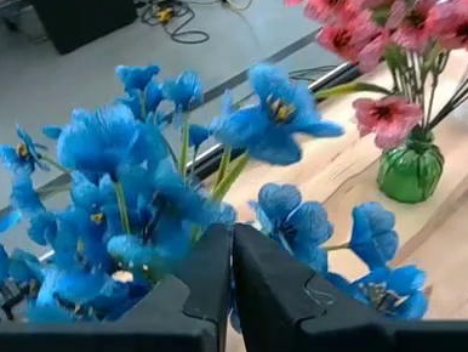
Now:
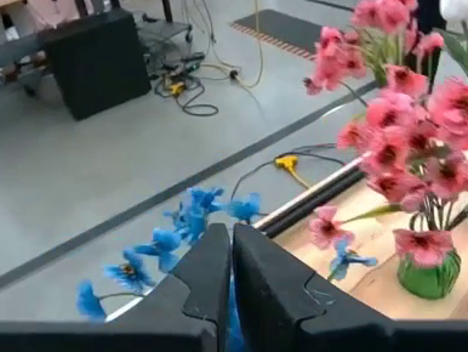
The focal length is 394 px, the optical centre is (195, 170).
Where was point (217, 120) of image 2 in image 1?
[208, 47]
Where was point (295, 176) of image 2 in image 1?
hidden
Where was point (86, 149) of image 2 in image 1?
[73, 84]
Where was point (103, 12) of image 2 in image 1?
out of view
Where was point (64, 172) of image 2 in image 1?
[52, 109]
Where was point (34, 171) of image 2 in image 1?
[21, 109]
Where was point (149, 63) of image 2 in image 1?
out of view
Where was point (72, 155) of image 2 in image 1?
[58, 91]
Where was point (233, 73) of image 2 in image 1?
out of view
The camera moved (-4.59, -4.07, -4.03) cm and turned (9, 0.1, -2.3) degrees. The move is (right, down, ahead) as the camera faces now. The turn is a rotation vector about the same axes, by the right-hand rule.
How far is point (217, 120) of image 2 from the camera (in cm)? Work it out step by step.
Same point in image 1: (208, 47)
Lens distortion: small
With the camera's turn undone = (208, 47) rotated by (-9, -0.1, 2.3) degrees = (210, 113)
Parallax in x = 210 − 217 = -7 px, too small to triangulate
Estimated depth ≈ 244.6 cm
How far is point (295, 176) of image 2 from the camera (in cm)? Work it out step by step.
Same point in image 1: hidden, so can't triangulate
Estimated depth ≈ 194.9 cm
